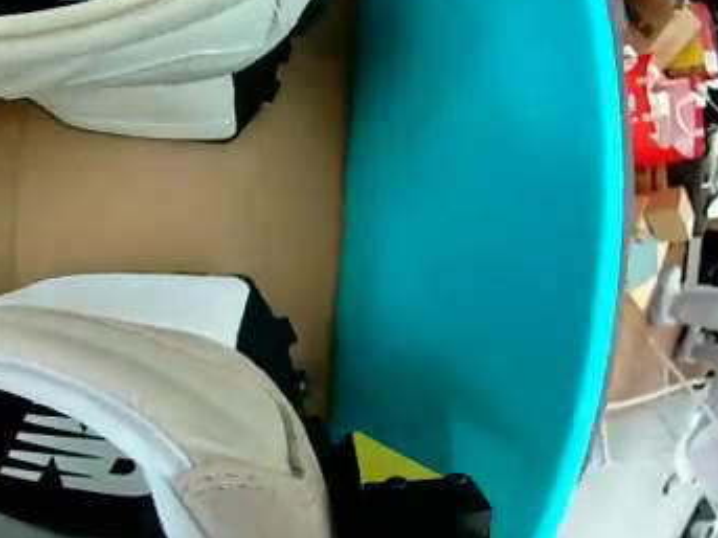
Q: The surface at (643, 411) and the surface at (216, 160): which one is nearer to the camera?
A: The surface at (216, 160)
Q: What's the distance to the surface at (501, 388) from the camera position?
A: 9.9 cm
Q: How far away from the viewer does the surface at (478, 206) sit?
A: 11.0 cm
